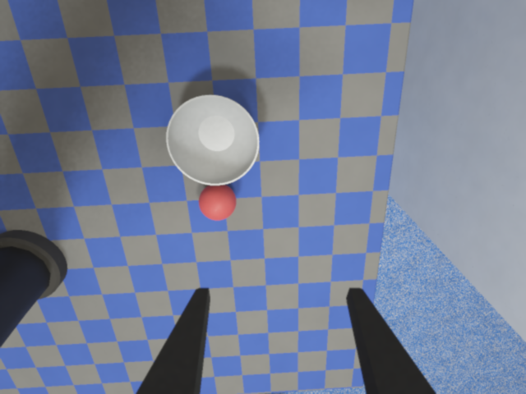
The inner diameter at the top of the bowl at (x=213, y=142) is 0.083 m.
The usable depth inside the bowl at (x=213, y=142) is 0.034 m.
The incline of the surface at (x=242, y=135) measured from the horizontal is 43 deg.
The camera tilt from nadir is 25 deg.
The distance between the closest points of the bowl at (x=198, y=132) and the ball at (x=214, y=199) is 0.009 m.
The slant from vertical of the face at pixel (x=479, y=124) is 0 deg.
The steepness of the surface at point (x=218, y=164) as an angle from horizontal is 47 deg.
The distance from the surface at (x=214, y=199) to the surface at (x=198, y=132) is 0.071 m.
